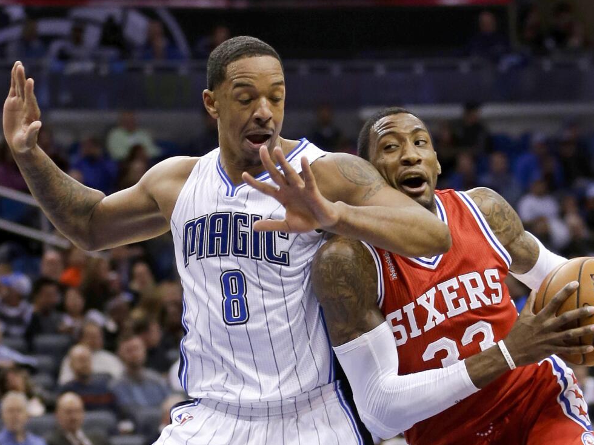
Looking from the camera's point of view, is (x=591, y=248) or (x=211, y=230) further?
(x=591, y=248)

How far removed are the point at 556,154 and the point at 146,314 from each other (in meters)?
6.69

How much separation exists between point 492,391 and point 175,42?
40.7 ft

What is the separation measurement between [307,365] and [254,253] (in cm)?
45

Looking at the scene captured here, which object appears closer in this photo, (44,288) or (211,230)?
(211,230)

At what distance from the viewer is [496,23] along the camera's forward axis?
55.7ft

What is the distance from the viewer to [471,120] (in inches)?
566

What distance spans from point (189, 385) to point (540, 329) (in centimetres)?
134

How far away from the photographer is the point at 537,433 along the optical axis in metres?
4.09

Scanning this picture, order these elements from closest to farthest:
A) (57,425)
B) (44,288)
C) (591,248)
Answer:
(57,425)
(44,288)
(591,248)

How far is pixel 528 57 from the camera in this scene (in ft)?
51.2

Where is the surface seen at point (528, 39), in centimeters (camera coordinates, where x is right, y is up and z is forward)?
(349, 276, 1655)

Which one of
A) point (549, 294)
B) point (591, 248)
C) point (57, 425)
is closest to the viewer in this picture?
point (549, 294)

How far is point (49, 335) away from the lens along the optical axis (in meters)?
9.92

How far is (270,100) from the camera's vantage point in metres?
4.00

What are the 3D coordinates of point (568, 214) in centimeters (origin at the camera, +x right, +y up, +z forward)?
(314, 9, 1271)

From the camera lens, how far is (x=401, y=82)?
15092 millimetres

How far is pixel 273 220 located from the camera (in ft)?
12.3

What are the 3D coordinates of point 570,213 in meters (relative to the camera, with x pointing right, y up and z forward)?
(3.16, 0.11, 12.70)

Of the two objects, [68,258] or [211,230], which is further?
[68,258]

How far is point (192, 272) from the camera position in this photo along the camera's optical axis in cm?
411

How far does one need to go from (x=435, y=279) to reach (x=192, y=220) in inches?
37.2

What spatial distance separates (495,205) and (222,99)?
1.20 meters
